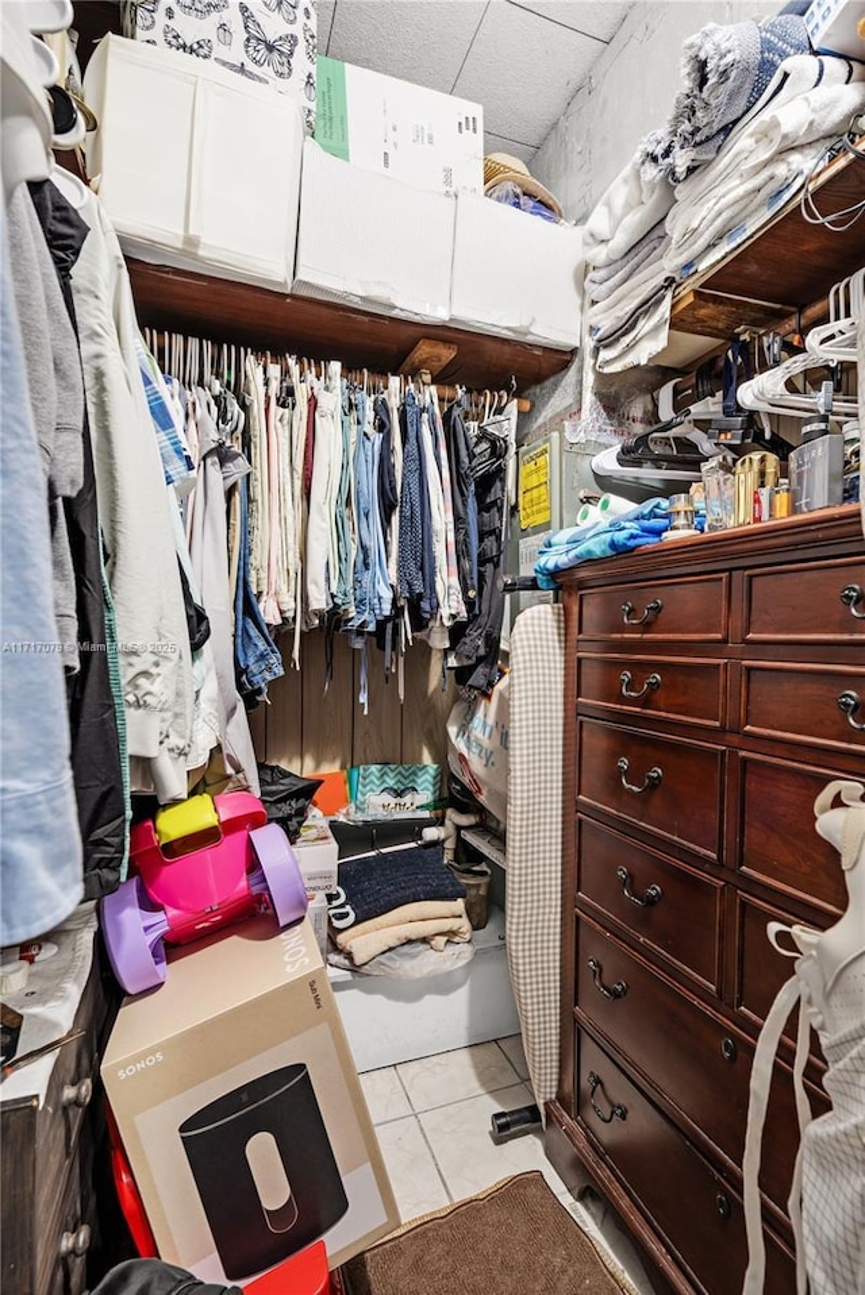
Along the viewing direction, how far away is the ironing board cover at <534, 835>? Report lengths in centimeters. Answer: It's roughly 136.3cm from the lens.
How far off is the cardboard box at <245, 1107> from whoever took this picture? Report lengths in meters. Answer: Estimated at 1.046m.
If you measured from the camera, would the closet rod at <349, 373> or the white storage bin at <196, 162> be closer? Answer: The white storage bin is in front.
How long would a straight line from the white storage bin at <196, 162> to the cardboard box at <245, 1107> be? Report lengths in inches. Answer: Estimated: 68.5in.
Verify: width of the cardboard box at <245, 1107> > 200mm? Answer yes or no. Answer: yes
